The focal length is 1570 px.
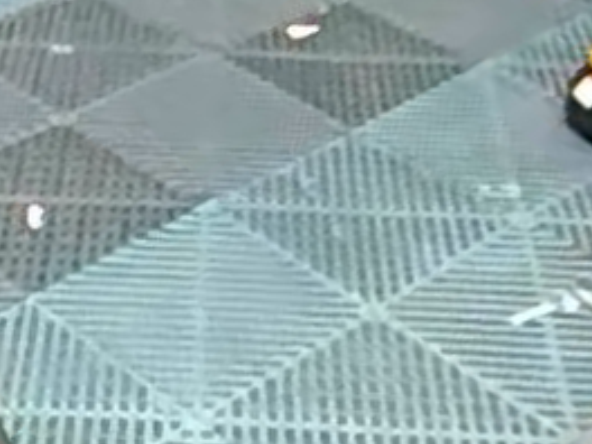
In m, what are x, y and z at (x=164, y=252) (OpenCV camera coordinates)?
(-0.105, 0.024, 1.257)

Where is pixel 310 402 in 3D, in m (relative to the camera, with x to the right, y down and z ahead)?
(0.010, 0.129, 1.138)

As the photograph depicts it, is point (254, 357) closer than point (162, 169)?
Yes

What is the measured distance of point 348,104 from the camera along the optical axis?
142.0 centimetres

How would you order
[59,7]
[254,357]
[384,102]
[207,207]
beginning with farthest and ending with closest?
[59,7], [384,102], [207,207], [254,357]

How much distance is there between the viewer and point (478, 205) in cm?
130.9

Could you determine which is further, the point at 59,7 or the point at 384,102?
the point at 59,7

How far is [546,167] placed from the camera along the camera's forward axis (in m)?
1.343

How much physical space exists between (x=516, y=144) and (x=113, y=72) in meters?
0.386

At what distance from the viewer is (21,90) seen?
1.484 meters

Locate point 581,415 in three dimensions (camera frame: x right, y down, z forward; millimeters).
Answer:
(196, 134, 1116)

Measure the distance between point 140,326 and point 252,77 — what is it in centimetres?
37.2

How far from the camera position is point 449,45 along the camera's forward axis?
4.963 ft

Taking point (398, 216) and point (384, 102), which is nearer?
point (398, 216)

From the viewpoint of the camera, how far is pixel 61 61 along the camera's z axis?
1.508 meters

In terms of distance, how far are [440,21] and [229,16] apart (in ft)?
0.710

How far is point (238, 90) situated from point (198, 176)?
0.156 m

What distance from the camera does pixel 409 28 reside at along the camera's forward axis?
5.064 ft

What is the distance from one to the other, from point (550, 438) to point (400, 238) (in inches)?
10.17

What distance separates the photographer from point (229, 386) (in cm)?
113.8

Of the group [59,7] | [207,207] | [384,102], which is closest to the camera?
[207,207]

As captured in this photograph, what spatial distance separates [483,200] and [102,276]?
0.319 meters

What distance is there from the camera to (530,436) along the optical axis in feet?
3.649
